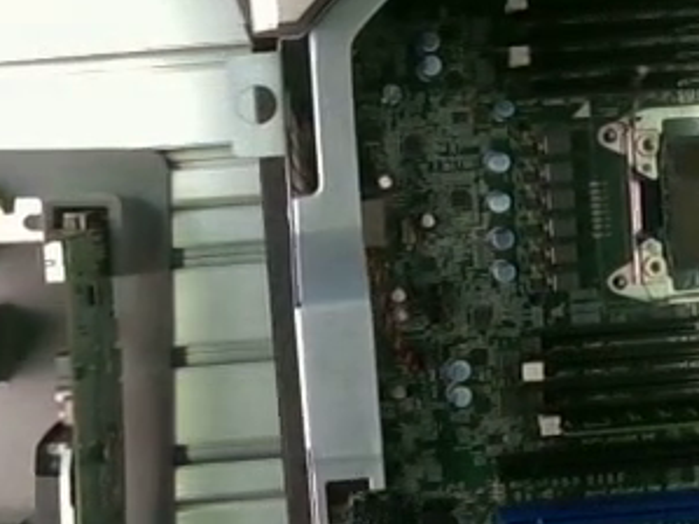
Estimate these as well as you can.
Q: How far away from the viewer does the spot at (321, 370) sit, in cm?
A: 20.3
Q: the spot at (459, 450) further than 82 cm from cam
A: No
Q: please estimate depth for the spot at (92, 522)
Answer in cm.
A: 30.5
Q: What is the depth value of the spot at (24, 265), in cm?
A: 36.5
Q: Compute the depth of the spot at (515, 501) in camera coordinates. Answer in cm.
A: 35.5
Q: Is the spot at (80, 417) set back farther from the camera than the spot at (681, 33)?
A: No
Q: What is the distance between the spot at (321, 370) and the spot at (681, 33), measured point to point, in cm?
A: 22.6
